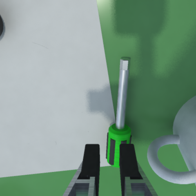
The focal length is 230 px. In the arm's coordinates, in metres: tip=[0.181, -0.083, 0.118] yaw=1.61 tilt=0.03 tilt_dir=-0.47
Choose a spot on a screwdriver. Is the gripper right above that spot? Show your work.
Screwdriver: at (119, 128)
Spot straight below the gripper: (110, 76)
Error right in the image ≈ 0.010 m
Error up in the image ≈ -0.053 m
Image right, in the arm's axes = (cos(yaw), sin(yaw)) = (cos(1.61), sin(1.61)) = (-0.039, 0.999)
Image up, in the arm's axes = (-sin(yaw), cos(yaw)) = (-0.999, -0.039)
Move = error right × image right + error up × image up = 0.010 × (-0.039, 0.999) + (-0.053) × (-0.999, -0.039) = (0.053, 0.012) m
Goal = tip + move = (0.181, -0.083) + (0.053, 0.012) = (0.234, -0.071) m
Distance to move = √(0.053² + 0.012²) = 0.054 m
Lined up (within 0.02 m)? 0.054 ≥ 0.02, so no
